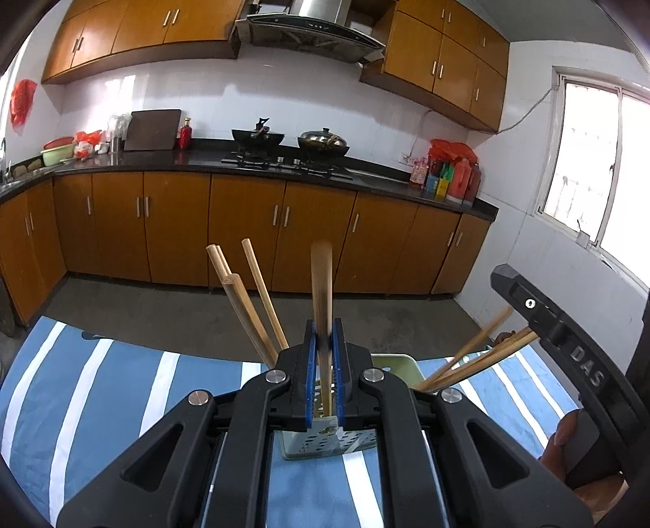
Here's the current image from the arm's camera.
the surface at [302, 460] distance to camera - 23.9 cm
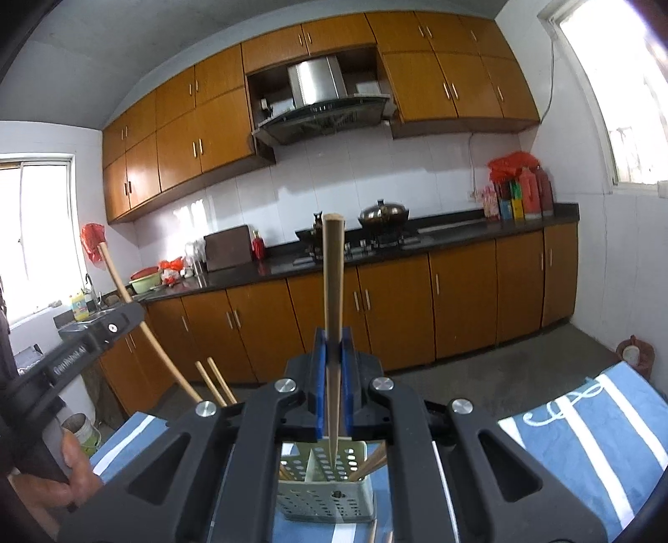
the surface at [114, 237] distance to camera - 172.7 cm
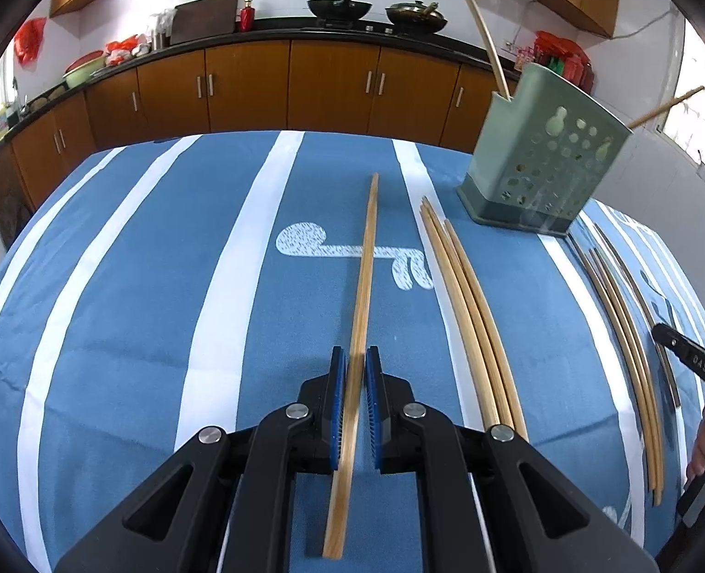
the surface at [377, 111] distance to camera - 113.7 cm
